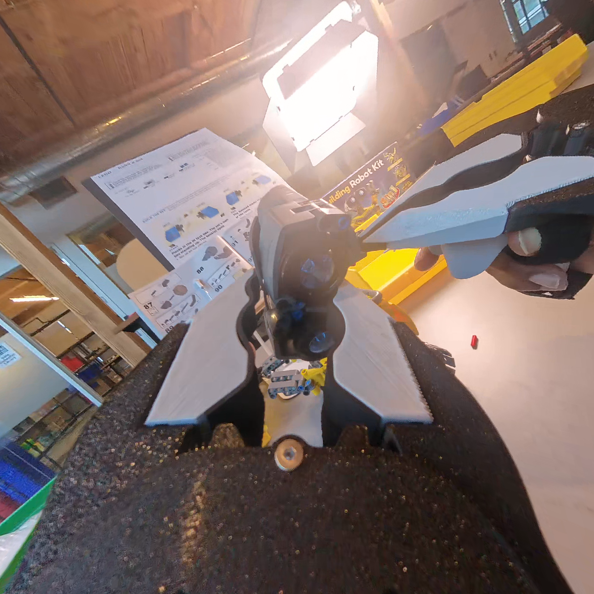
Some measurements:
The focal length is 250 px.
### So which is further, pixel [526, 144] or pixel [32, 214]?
pixel [32, 214]

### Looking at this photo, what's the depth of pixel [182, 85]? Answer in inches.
113.9

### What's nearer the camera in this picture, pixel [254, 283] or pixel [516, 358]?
pixel [254, 283]

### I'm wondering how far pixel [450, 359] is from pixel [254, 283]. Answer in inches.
9.2

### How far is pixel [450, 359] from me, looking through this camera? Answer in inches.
10.0

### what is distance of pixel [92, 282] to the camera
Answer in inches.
130.7

